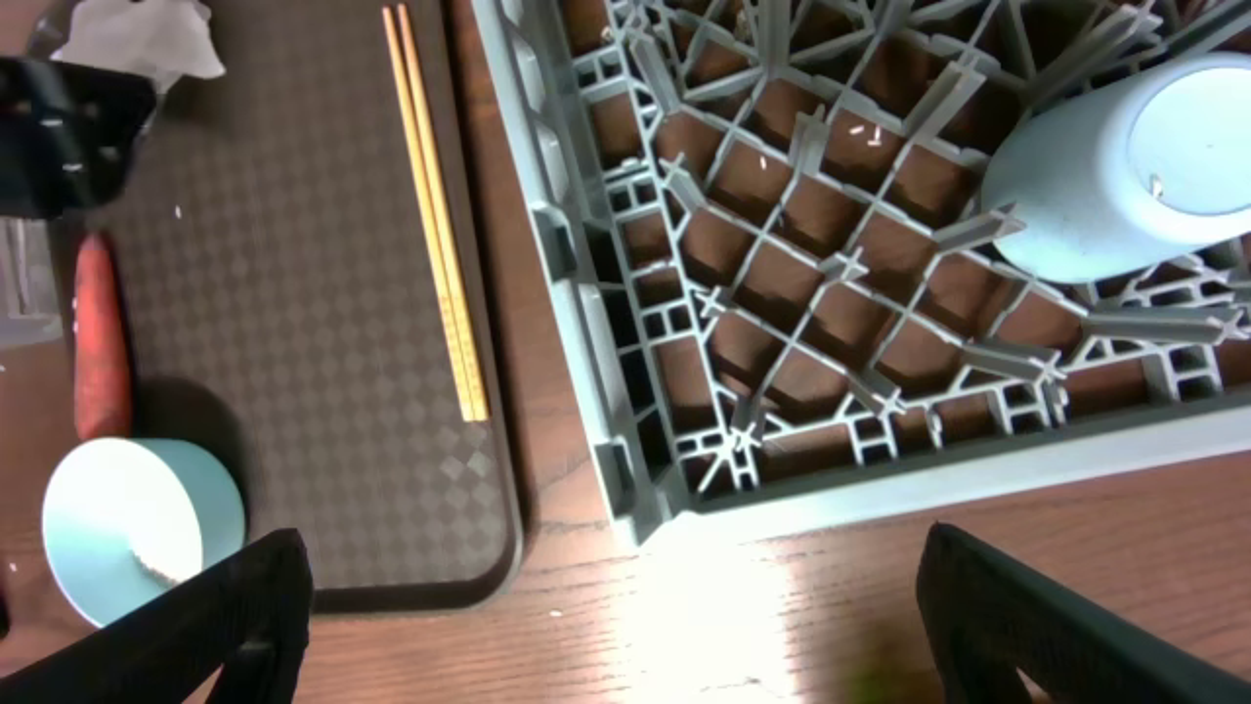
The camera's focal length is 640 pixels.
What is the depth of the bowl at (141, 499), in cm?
38.0
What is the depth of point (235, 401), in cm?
40.0
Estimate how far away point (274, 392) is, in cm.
39.3
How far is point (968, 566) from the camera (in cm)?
8.3
